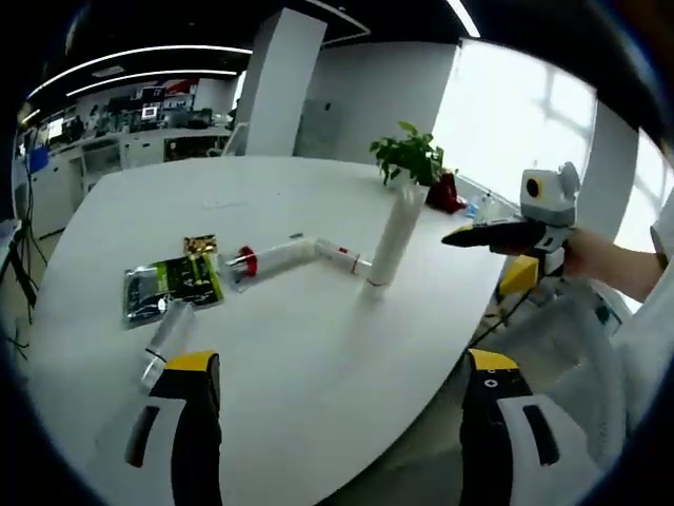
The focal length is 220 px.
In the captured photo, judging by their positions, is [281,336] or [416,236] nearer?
[281,336]

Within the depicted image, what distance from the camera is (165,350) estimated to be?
160 mm

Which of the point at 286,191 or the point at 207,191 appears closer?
the point at 207,191

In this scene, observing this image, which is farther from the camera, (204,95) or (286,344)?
(204,95)

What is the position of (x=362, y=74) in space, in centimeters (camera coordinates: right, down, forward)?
(30.9, -257.9, 246.1)

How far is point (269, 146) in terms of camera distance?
8.741 ft

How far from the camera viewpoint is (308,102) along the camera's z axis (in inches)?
127.26

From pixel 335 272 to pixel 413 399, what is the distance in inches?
9.63

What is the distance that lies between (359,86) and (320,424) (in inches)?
138.18

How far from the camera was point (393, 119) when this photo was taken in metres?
2.421

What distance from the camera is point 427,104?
2072 mm

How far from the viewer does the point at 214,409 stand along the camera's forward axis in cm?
6.1

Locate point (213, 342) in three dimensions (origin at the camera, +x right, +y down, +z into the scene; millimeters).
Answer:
(-150, 104, 216)

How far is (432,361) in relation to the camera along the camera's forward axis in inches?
10.62

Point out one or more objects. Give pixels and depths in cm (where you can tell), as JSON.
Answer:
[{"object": "small gold packet", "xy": [199, 245], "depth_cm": 34.9}, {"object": "red cap", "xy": [249, 260], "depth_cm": 30.8}, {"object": "red band", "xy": [355, 263]}, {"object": "green potted plant", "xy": [410, 156], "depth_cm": 91.1}, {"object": "white rounded table", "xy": [305, 370], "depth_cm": 22.4}, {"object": "tall white squeeze tube", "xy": [394, 238], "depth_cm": 29.4}]

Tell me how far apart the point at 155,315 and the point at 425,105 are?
2892 millimetres

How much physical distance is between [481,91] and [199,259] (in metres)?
2.781

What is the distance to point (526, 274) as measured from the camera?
0.478 ft
